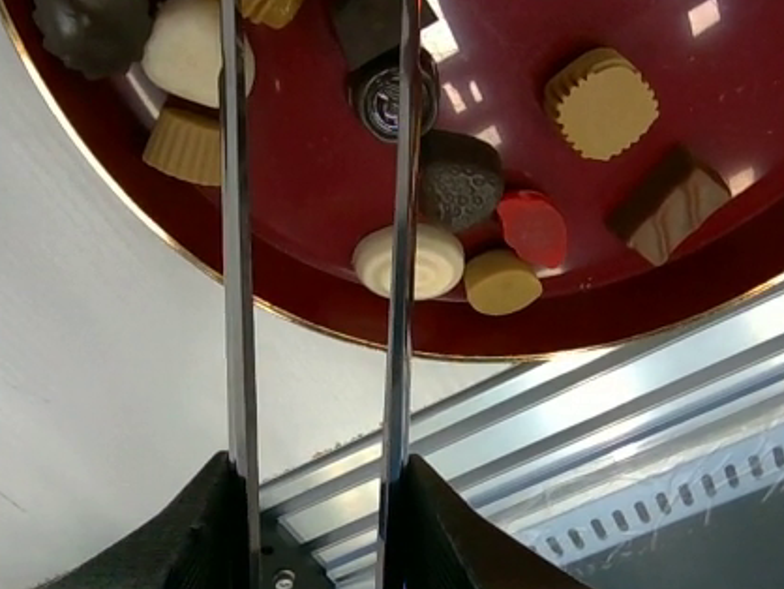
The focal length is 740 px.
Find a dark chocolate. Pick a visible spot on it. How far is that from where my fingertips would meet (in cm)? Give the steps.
Where the fingertips would meet: pixel (317, 467), depth ~ 14.9 cm
Dark chocolate: pixel (370, 8), depth ~ 19.5 cm
Forward = object depth - fingertip depth = 19.5 - 14.9 = 4.6 cm
Right of the fingertips ~ 1.3 cm
Down from the fingertips ~ -11.7 cm
Straight-line distance = sqrt(forward**2 + right**2 + down**2) = sqrt(4.6**2 + 1.3**2 + (-11.7)**2) = 12.6 cm
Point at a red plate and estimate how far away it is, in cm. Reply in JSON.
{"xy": [764, 92], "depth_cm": 23.2}
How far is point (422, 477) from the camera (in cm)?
12.6
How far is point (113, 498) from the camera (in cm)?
33.2
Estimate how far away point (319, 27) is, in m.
0.213
